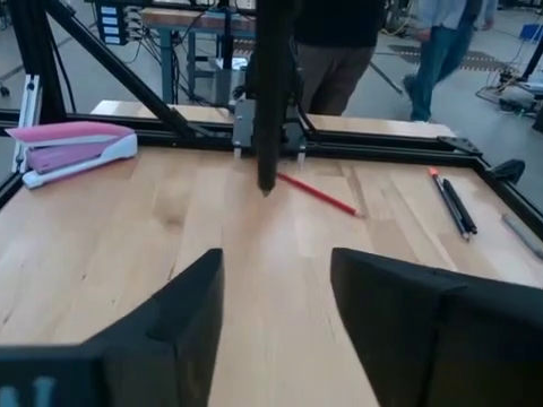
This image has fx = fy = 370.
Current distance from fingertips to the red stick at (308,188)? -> 44.9 cm.
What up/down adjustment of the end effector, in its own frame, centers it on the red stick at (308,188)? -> Down: 11.8 cm.
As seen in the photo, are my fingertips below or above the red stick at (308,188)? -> Below.
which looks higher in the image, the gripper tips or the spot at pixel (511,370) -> The gripper tips.
